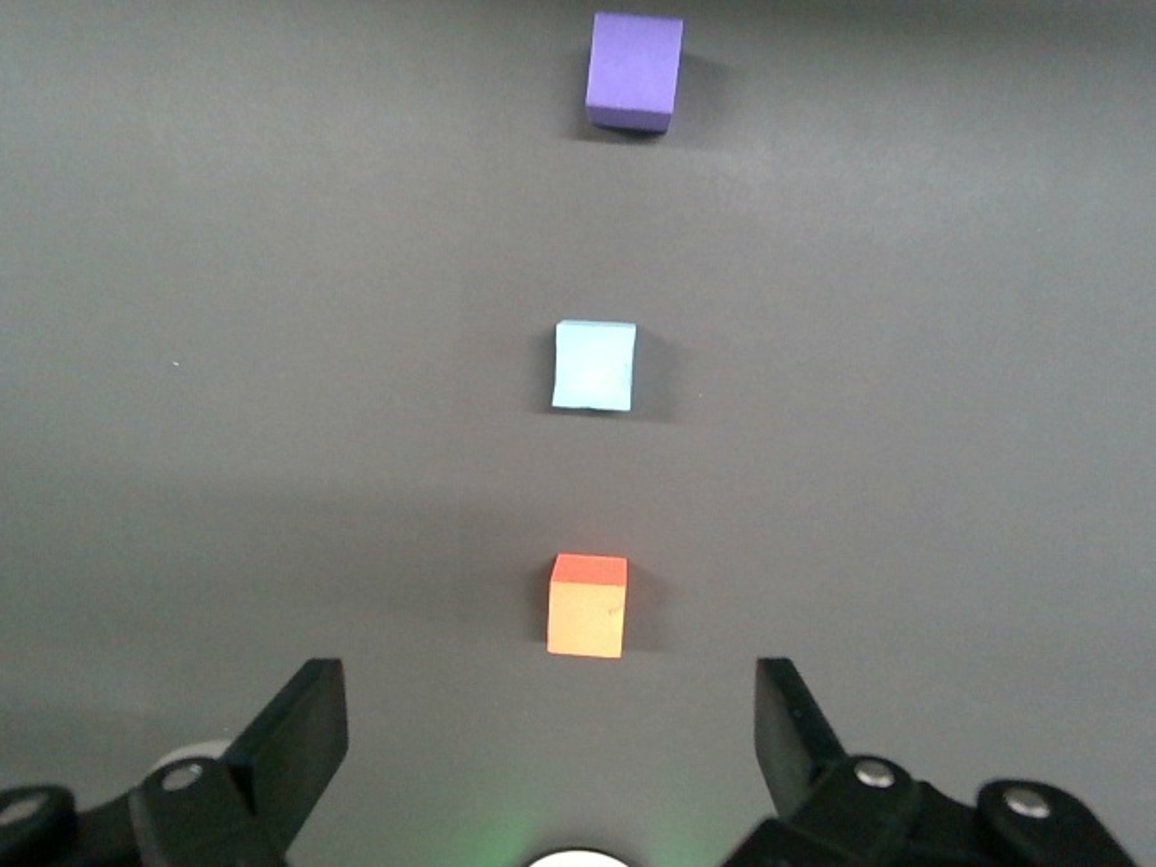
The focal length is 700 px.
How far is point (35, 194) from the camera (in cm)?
58.1
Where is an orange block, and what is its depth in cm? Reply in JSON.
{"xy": [587, 586], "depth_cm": 55.7}
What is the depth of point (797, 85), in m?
0.526
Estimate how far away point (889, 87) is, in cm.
52.2
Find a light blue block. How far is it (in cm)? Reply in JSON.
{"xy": [596, 351], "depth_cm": 53.8}
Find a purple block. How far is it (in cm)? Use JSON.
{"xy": [636, 49], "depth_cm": 47.8}
